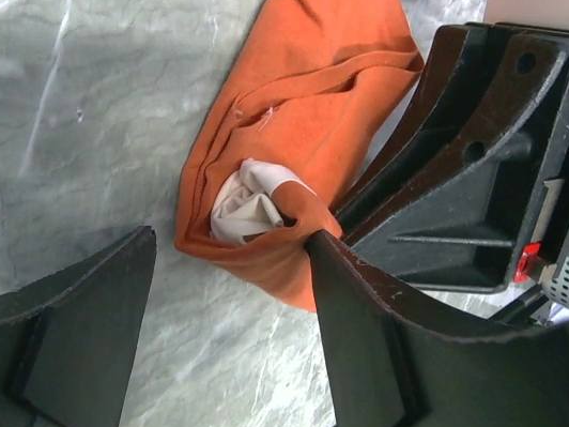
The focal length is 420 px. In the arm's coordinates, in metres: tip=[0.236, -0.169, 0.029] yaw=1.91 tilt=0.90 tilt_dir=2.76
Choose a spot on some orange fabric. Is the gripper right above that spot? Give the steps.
Orange fabric: pixel (327, 61)
Going straight down, the gripper lands at: (230, 236)
Error right in the picture ~ 0.061 m
Error up in the picture ~ 0.062 m
Picture right, in the arm's axes = (cos(yaw), sin(yaw)) = (cos(1.91), sin(1.91)) = (-0.333, 0.943)
Picture up, in the arm's axes = (-sin(yaw), cos(yaw)) = (-0.943, -0.333)
Move = error right * picture right + error up * picture up = 0.061 * (-0.333, 0.943) + 0.062 * (-0.943, -0.333) = (-0.079, 0.037) m
New position = tip + move = (0.236, -0.169) + (-0.079, 0.037) = (0.157, -0.132) m
Distance to move = sqrt((-0.079)**2 + 0.037**2) = 0.087 m
Lined up (within 0.02 m)? 0.087 >= 0.02, so no
